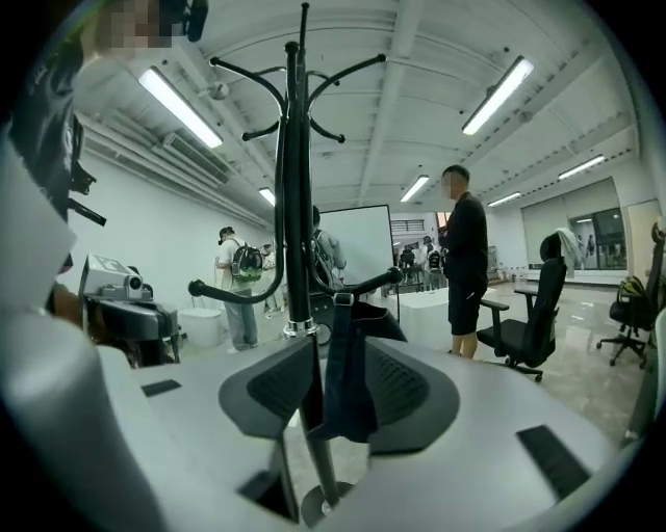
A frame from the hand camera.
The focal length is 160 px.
Query: Estimate the camera's range to the spot at (211,203). In metres, please. Reply in plain English.
Result: Depth: 2.90 metres.
Query: Depth of the spot at (402,151) from the viewer in metres? Reply in plain English.
Result: Depth: 2.32 metres.
Query: If I'm looking through this camera, how far away is the spot at (247,186) in metres? Reply in plain English.
Result: Around 3.08 metres.
